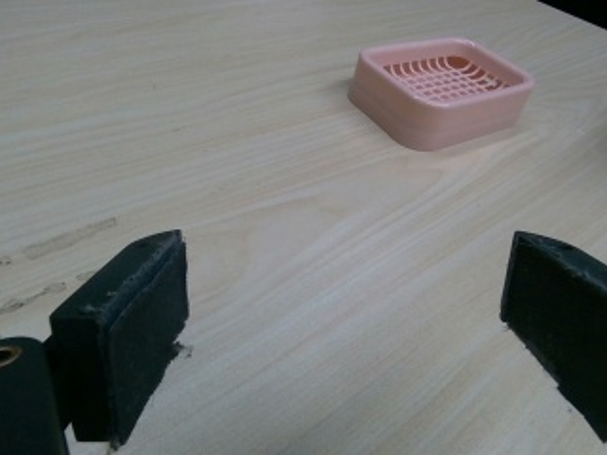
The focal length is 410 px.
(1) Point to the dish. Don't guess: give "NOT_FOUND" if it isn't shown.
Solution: (441, 90)
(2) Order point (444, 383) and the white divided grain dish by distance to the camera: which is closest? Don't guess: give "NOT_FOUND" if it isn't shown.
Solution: NOT_FOUND
